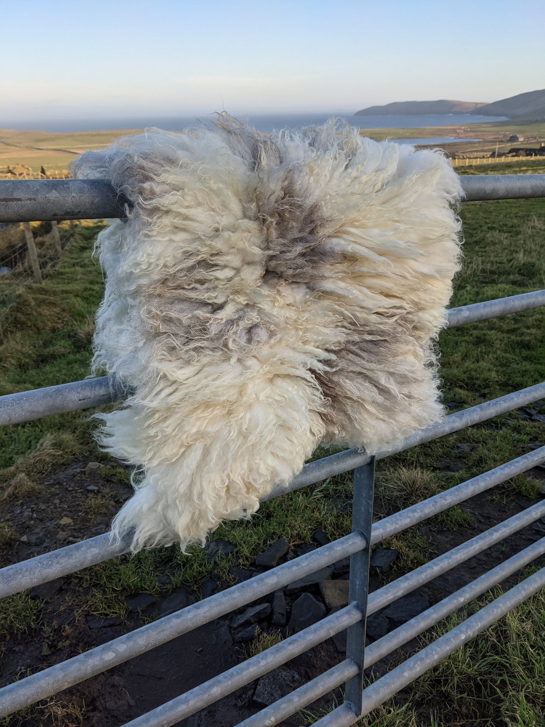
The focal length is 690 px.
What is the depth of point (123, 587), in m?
2.68
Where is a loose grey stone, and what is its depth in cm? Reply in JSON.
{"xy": [276, 686], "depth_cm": 229.6}
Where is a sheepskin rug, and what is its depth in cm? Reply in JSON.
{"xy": [266, 310], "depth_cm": 131.5}
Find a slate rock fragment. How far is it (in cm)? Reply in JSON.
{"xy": [406, 608], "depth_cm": 258.6}
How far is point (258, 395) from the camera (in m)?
1.31
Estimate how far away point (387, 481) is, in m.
3.33
